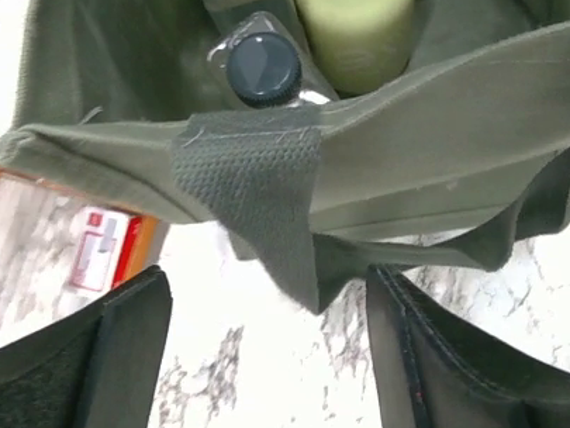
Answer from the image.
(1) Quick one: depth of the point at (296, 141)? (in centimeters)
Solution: Roughly 14.1 centimeters from the viewpoint.
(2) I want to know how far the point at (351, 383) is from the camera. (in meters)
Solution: The camera is 0.401 meters from the point at (351, 383).
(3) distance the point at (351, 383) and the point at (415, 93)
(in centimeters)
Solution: It comes to 29.7 centimeters.
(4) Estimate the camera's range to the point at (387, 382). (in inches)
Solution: The camera is 4.6 inches from the point at (387, 382).
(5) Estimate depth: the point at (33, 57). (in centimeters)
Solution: I'd estimate 15.7 centimeters.
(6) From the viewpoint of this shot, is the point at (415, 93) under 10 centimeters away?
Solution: no
